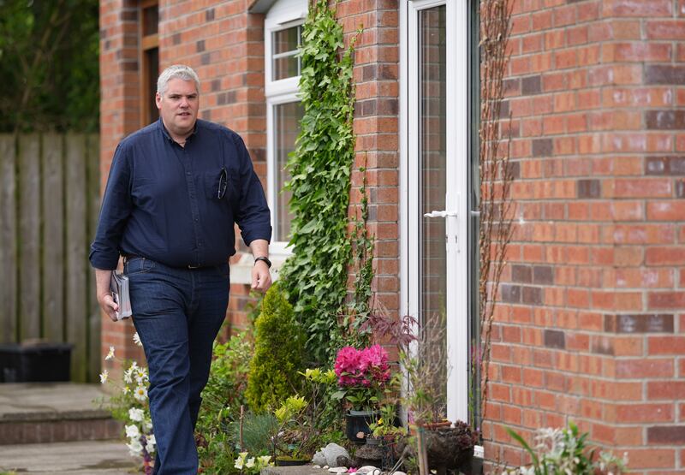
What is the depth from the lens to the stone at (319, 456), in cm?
1171.1
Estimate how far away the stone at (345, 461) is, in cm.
1148.0
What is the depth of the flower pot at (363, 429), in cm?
1176.9
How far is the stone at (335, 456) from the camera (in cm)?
1166.1
